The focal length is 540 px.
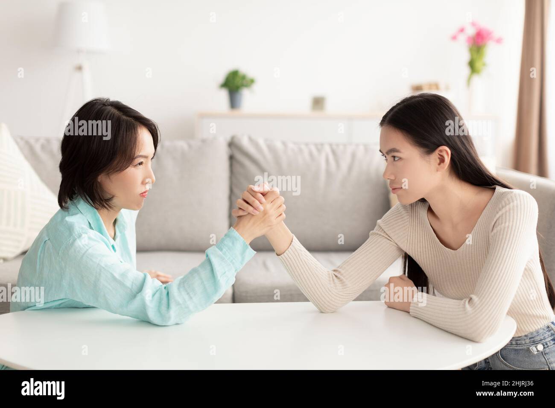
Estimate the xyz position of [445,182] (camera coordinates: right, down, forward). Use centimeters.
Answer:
(41, -5, 131)

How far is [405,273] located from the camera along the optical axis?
149 cm

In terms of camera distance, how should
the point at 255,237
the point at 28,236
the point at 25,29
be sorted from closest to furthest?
the point at 255,237
the point at 28,236
the point at 25,29

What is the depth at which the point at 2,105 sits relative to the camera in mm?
4492

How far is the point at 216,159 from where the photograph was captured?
2547 millimetres

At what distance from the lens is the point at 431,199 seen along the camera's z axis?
1334 millimetres

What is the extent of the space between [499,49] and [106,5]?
3388mm

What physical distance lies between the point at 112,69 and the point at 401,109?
12.3 feet

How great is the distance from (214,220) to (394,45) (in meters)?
2.97

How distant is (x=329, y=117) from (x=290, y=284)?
2396mm

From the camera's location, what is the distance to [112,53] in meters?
4.52

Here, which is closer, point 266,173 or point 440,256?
point 440,256

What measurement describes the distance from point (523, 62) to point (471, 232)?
3610mm

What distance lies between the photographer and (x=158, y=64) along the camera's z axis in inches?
179

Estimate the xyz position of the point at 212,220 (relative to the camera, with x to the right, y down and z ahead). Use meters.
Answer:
(-0.30, 0.08, 2.46)

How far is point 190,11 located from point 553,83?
2954 mm

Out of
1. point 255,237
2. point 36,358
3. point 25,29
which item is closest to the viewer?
point 36,358

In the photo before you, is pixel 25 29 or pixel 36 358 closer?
pixel 36 358

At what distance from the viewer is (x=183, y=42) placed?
14.9 feet

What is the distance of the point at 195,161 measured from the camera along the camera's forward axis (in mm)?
2520

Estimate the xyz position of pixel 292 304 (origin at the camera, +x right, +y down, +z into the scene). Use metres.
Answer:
(0.04, 0.23, 1.26)

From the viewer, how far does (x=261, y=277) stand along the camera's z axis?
2092mm

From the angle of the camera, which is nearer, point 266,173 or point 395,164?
point 395,164
